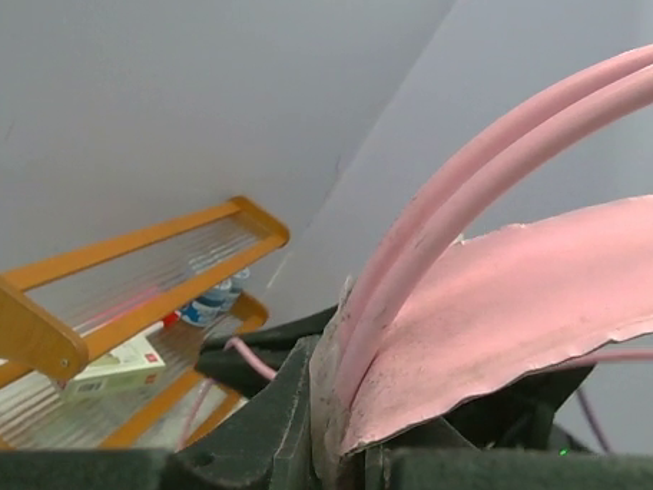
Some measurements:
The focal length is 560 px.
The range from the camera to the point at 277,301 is 110.3 cm.
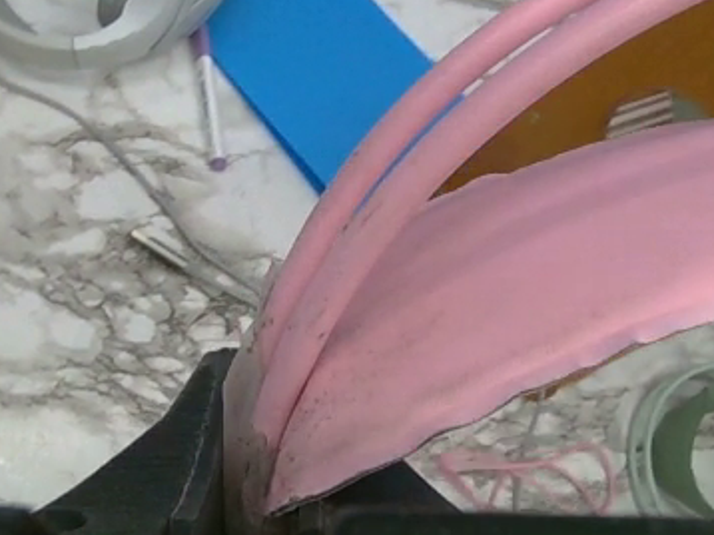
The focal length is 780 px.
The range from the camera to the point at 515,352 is 8.8 cm.
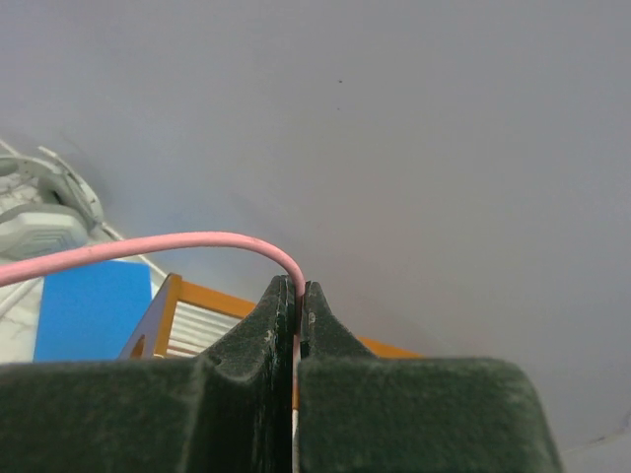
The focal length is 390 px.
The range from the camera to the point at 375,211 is 51.4 cm.
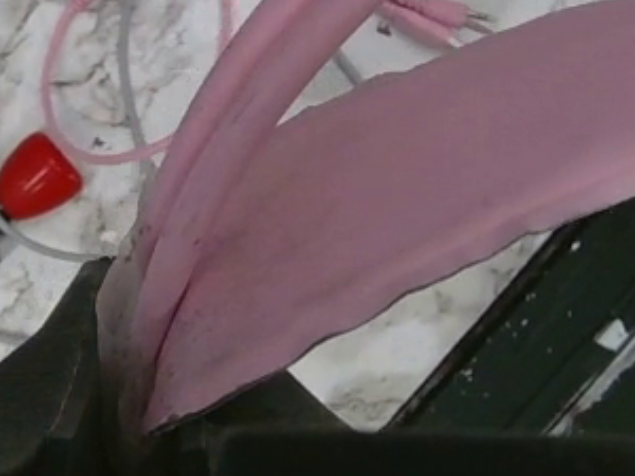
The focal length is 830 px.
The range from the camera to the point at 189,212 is 9.4 cm.
